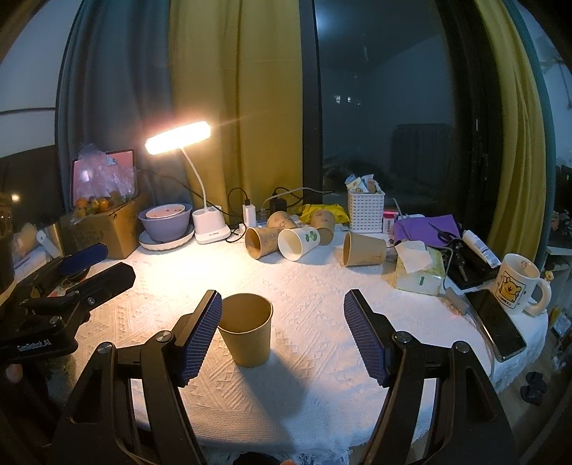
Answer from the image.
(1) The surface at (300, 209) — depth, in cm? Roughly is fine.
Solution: Depth: 68 cm.
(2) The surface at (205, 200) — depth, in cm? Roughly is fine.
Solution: Depth: 62 cm.
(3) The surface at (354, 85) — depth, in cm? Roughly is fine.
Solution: Depth: 59 cm.
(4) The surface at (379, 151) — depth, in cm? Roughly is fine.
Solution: Depth: 69 cm.
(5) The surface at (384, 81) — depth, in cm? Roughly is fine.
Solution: Depth: 60 cm.
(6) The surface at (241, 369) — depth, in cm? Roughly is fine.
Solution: Depth: 24 cm.
